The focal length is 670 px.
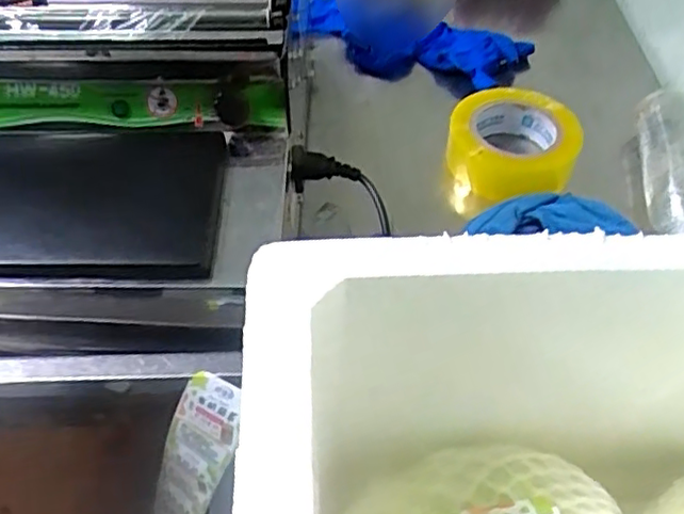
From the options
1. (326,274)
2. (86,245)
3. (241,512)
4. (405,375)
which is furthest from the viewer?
(86,245)

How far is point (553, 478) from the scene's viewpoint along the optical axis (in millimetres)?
386

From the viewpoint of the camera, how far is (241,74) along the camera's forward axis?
1.678 feet

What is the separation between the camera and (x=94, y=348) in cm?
51.1

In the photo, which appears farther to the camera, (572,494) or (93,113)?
(93,113)

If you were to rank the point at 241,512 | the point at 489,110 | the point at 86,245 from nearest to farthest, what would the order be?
the point at 241,512
the point at 86,245
the point at 489,110

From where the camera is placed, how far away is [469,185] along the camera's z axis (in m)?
0.64

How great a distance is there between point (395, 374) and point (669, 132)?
1.341 feet

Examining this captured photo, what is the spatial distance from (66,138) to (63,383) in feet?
0.64

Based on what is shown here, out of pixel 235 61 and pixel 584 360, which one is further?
pixel 235 61

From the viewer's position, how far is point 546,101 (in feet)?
2.14

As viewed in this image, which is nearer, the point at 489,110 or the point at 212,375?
the point at 212,375

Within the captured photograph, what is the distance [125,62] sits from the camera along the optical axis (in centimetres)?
49.3

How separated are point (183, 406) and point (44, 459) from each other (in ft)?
1.40

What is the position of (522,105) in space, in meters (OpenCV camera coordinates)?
(0.177, -0.148, 0.660)

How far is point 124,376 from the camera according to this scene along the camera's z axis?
0.48 meters

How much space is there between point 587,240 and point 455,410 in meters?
0.14

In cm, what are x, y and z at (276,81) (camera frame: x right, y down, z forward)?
(-5.0, -13.5, 51.8)

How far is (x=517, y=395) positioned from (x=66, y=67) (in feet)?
1.30

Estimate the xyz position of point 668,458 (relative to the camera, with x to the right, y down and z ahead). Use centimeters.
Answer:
(21.5, 13.2, 44.4)

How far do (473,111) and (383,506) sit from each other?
15.90 inches

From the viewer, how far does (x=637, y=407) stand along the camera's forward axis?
39.9cm

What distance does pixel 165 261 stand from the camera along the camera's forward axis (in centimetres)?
44.7
